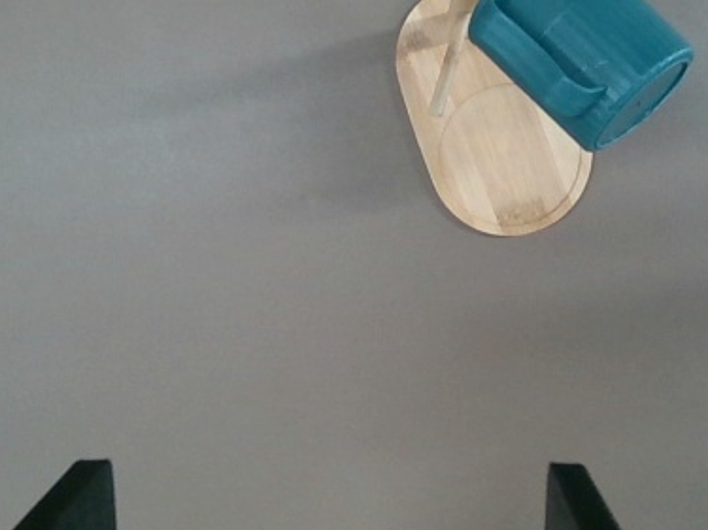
| depth of the point at 508,523 | 66.8 centimeters |
| the point at 168,65 camera range | 63.1 centimeters |
| the point at 427,36 depth | 60.3 centimeters |
| the point at 469,223 z distance from camera | 62.1 centimeters |
